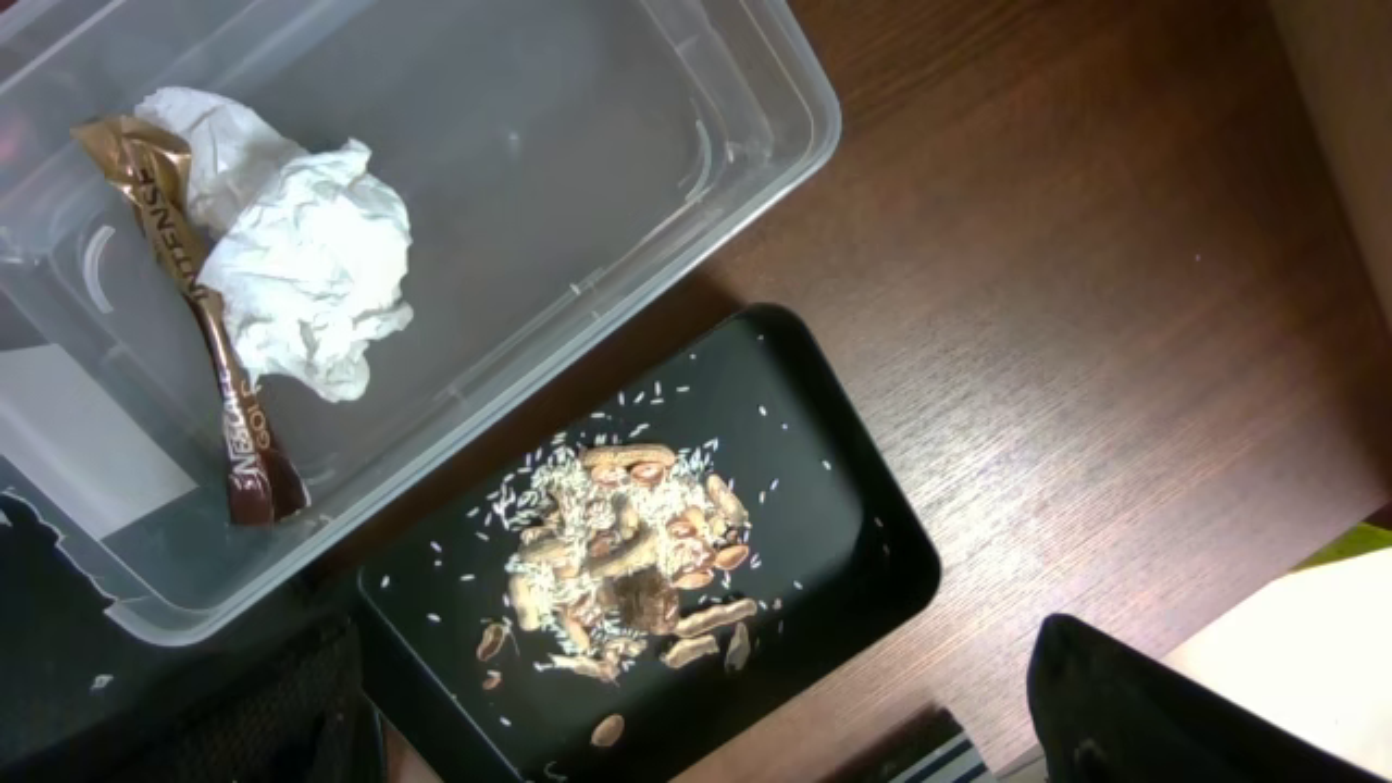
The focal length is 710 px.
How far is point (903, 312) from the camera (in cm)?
38.6
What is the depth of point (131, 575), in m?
0.25
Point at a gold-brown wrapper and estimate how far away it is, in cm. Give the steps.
Location: (138, 153)
Edge pixels: (121, 118), (285, 516)
Apparent size = √((285 - 121)² + (516 - 118)²) = 430 px
Physical size ≈ 17.2 cm
Depth = focal length × physical size / apparent size = 710 × 17.2 / 430 = 28.4 cm
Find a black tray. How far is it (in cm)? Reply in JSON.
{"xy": [838, 540], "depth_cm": 39.8}
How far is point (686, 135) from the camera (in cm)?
34.9
